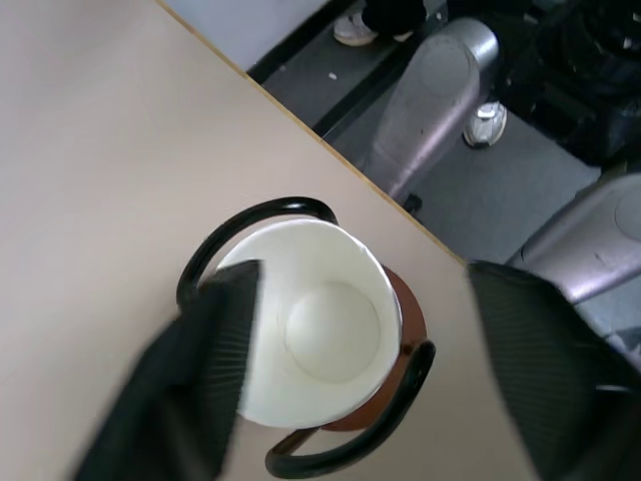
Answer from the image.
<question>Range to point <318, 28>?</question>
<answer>Around 39.3 in.</answer>
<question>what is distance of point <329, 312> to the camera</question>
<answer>Around 8.7 in.</answer>
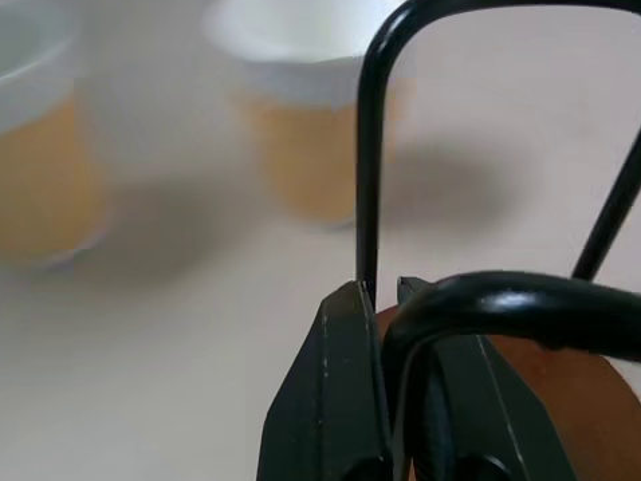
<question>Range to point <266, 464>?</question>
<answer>Around 2.5 in.</answer>
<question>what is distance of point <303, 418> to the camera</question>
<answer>Around 2.5 in.</answer>
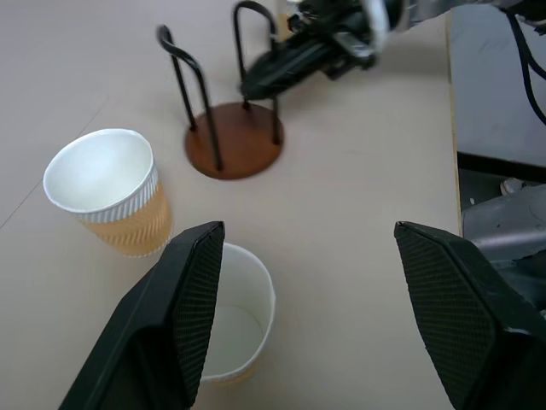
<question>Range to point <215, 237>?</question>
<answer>Around 3.7 in.</answer>
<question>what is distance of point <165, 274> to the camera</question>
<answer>Around 2.7 in.</answer>
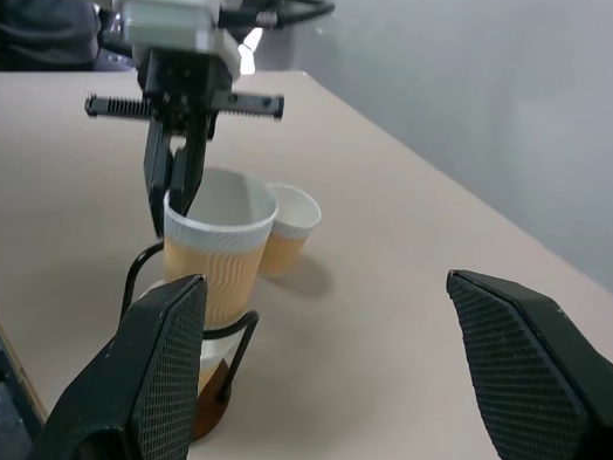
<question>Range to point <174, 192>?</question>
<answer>Around 11.6 in.</answer>
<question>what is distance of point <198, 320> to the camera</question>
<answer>Around 3.8 in.</answer>
